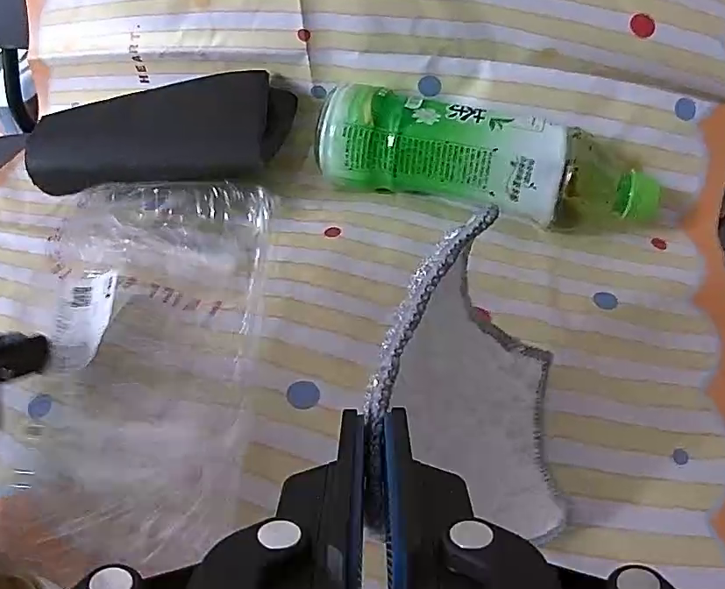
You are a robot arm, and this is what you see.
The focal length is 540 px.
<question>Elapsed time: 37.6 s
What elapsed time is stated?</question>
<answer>The stated elapsed time is 37.6 s.</answer>
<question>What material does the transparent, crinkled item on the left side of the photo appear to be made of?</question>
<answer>It appears to be made of clear plastic.</answer>
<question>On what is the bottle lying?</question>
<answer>The bottle is lying on a striped covering decorated with coloured dots.</answer>
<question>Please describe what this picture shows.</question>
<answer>A black gripper holds the edge of a light grey cloth above a striped, dotted covering, on which a green-capped bottle, a dark grey object and a clear plastic item are also placed.</answer>
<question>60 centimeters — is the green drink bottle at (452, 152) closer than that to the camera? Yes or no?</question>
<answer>Yes</answer>
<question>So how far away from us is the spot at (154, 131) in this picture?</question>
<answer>Estimated at 31.6 centimeters.</answer>
